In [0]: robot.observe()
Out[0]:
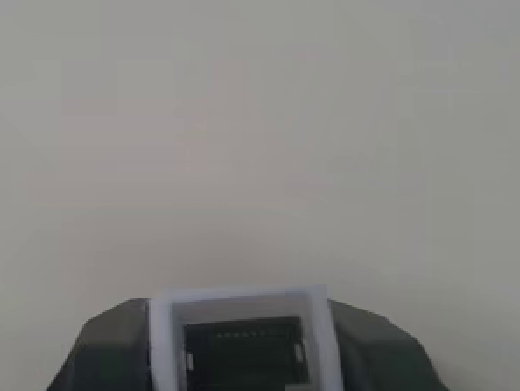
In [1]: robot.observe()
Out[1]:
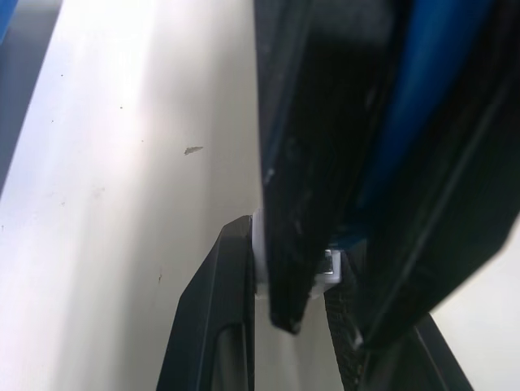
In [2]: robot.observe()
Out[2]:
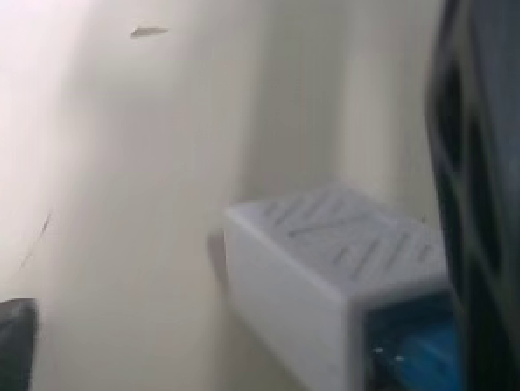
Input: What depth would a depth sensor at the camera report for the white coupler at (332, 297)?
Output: ~8.1 cm
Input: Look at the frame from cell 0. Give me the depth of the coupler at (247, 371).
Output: ~8.1 cm
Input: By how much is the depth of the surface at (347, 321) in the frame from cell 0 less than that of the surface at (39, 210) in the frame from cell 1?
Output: 4.0 cm
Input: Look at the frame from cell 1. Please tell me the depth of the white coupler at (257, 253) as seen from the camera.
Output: ~7.5 cm
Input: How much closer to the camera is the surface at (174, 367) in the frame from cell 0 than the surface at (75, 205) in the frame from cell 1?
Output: 4.8 cm
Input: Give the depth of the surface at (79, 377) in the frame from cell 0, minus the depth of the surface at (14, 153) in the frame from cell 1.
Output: -6.2 cm
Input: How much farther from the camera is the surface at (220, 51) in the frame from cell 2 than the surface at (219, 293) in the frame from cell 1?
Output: 6.9 cm
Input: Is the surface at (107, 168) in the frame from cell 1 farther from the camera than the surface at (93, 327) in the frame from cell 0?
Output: yes
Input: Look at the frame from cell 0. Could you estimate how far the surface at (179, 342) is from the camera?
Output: ~7.7 cm
